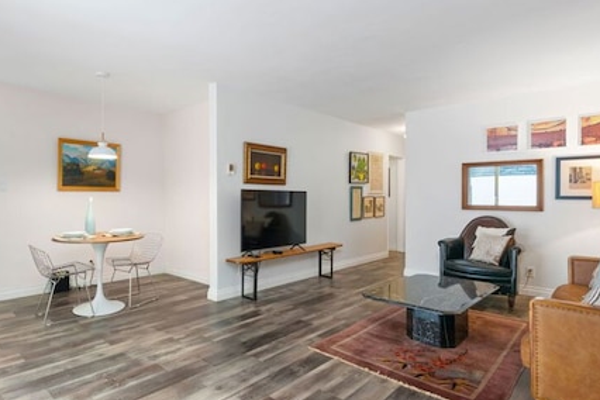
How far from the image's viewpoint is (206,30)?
9.27ft

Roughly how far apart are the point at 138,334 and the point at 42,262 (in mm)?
1322

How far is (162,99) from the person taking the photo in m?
4.69

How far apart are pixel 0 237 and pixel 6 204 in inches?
15.4

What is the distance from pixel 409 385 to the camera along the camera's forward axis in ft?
8.27

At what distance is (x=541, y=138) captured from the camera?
5.08 meters

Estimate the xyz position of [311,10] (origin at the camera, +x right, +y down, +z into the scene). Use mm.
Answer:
(60, -1366, 2670)

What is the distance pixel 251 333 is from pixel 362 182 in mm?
4287

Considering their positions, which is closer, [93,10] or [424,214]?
[93,10]

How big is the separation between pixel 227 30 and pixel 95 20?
1.01 metres

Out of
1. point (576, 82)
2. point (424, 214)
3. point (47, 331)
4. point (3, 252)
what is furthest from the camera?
point (424, 214)

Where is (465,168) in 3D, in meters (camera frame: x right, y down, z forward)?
(2.24, -0.44, 5.54)

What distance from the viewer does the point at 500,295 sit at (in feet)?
15.3

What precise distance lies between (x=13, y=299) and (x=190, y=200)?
2.53 meters

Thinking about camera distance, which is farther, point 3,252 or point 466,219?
point 466,219

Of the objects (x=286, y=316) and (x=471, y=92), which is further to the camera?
(x=471, y=92)

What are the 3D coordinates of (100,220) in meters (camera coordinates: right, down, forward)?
(-2.83, 0.29, 4.73)

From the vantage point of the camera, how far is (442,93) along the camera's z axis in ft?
16.4

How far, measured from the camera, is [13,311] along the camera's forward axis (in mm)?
3396

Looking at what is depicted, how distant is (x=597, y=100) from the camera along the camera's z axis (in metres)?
4.79

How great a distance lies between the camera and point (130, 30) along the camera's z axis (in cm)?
273

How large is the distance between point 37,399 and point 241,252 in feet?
8.92

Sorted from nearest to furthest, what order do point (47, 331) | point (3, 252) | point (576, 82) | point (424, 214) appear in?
point (47, 331), point (3, 252), point (576, 82), point (424, 214)
